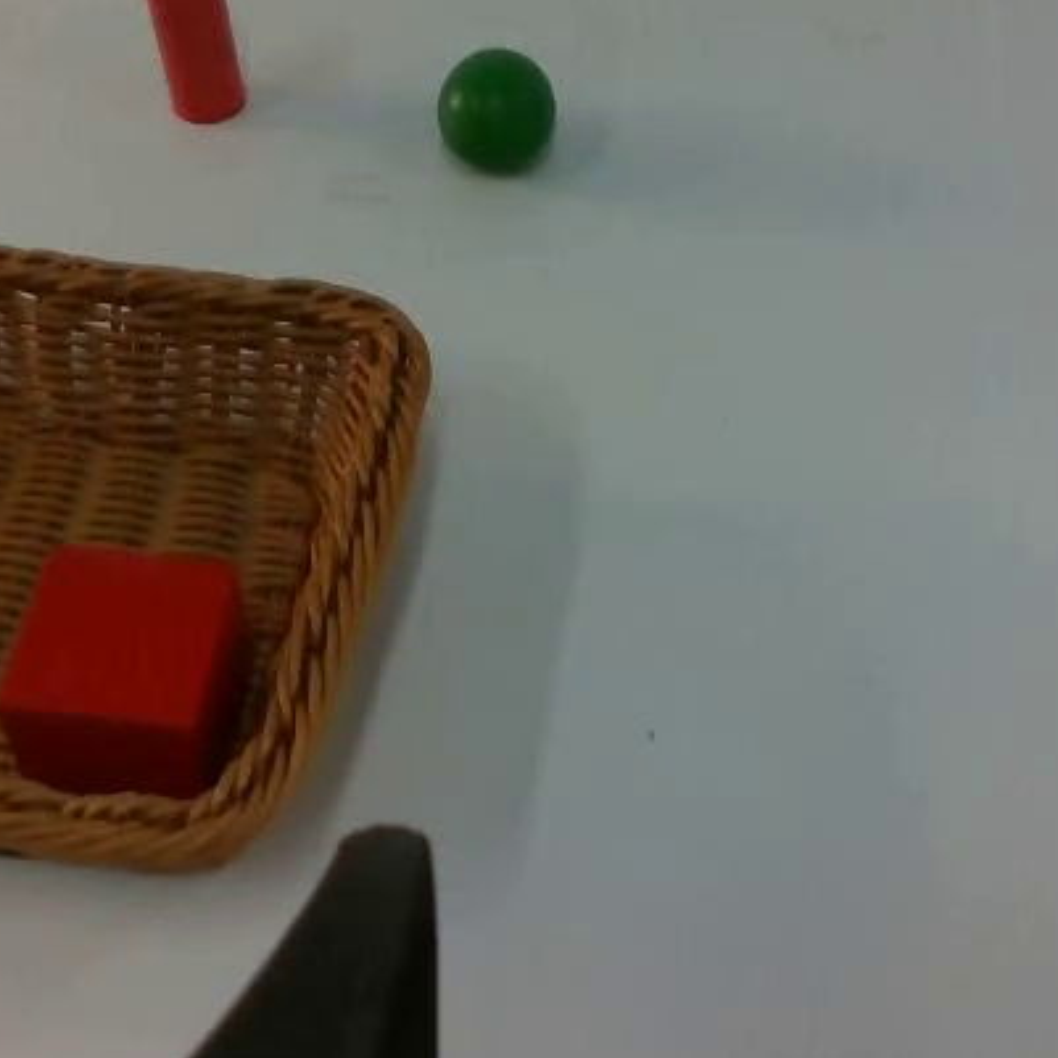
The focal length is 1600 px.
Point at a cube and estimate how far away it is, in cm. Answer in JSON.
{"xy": [125, 666], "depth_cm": 38.8}
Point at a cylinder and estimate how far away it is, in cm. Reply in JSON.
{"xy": [193, 35], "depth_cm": 60.6}
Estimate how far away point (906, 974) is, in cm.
39.7
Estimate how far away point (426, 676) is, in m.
0.459
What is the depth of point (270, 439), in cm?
50.1
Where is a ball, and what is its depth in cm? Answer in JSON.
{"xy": [499, 106], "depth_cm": 57.9}
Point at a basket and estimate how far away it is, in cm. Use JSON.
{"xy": [354, 518], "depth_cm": 42.7}
